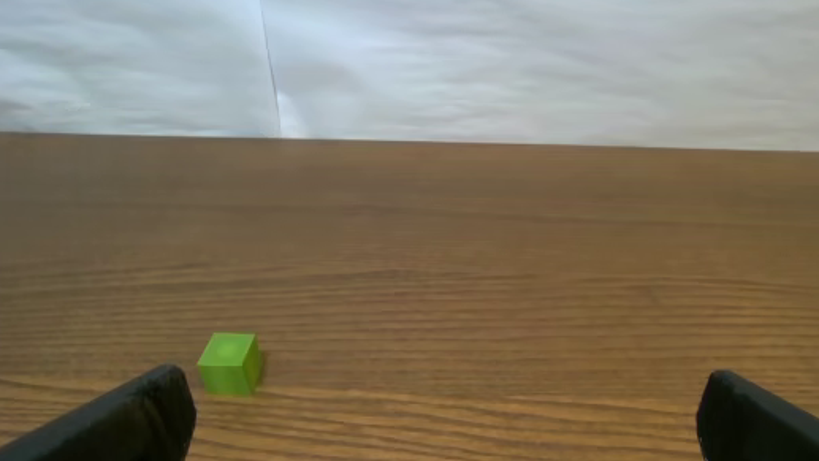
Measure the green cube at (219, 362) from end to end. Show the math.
True size: about 3.5 cm
Opposite edges: (198, 361), (260, 365)
Apparent size = sqrt((260 - 198)^2 + (365 - 361)^2) = 62 px
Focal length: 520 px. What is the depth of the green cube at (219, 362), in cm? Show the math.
Depth = focal length * true size / apparent size = 520 * 3.5 / 62 = 29.4 cm
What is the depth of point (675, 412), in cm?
30.2
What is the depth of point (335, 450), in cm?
27.9
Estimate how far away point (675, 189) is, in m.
0.537
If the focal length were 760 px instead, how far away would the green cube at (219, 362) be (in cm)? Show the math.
Depth = focal length * true size / apparent size = 760 * 3.5 / 62 = 42.9 cm
